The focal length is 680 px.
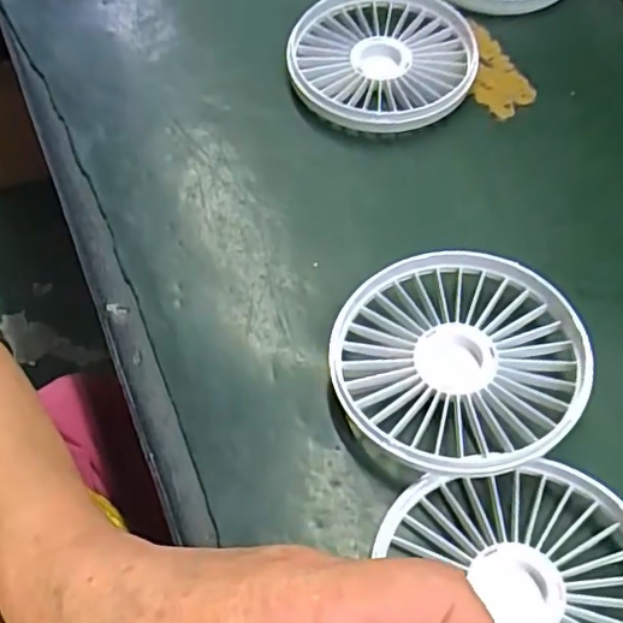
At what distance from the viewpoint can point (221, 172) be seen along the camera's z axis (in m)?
0.318

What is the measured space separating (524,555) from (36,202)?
3.936 feet

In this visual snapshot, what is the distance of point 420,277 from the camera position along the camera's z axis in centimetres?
28.3

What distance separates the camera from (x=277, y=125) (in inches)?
13.06

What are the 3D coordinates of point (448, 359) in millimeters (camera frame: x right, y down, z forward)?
(50, 18, 253)

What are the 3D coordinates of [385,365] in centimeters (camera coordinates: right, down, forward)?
(2.7, 2.0, 25.4)

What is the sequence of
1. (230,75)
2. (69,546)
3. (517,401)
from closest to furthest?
(69,546), (517,401), (230,75)

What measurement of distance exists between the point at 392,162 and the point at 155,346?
0.138 meters

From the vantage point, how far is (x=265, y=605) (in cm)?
15.8

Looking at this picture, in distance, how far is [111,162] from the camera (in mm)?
317

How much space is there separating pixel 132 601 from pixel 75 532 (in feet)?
0.124

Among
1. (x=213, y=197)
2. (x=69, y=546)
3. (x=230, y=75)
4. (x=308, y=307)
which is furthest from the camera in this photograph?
(x=230, y=75)

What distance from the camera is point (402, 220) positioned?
0.296 meters

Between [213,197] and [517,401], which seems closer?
[517,401]

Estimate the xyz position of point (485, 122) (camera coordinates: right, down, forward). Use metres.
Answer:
(0.081, -0.089, 0.337)

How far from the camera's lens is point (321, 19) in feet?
1.186

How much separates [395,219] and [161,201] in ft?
0.341

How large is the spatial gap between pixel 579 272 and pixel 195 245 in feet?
0.534

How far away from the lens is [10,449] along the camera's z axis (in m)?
0.220

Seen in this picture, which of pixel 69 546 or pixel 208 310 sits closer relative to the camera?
pixel 69 546

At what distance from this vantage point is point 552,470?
0.768 feet

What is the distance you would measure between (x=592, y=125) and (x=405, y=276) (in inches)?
5.32

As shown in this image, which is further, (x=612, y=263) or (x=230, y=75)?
(x=230, y=75)
